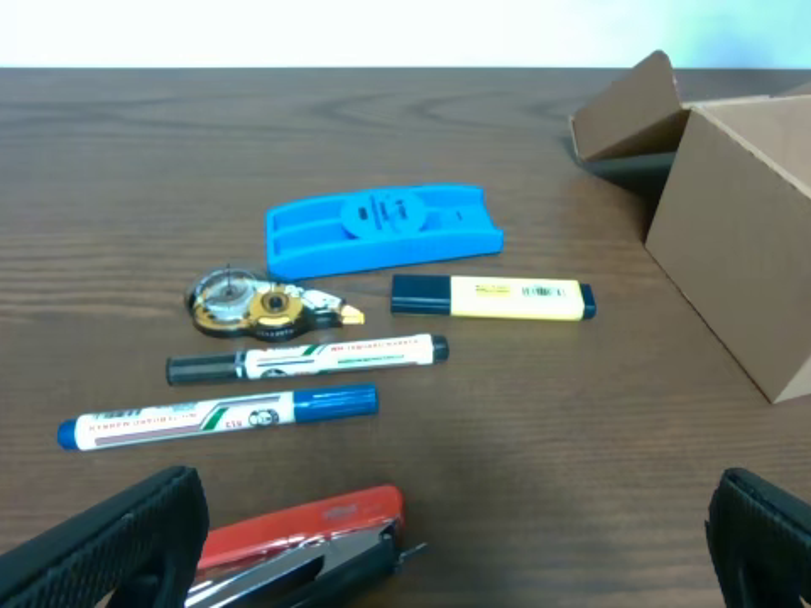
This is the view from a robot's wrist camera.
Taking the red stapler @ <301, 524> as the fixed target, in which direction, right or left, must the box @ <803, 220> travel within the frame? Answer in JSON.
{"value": "left"}
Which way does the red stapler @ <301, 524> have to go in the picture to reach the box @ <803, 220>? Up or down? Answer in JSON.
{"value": "up"}
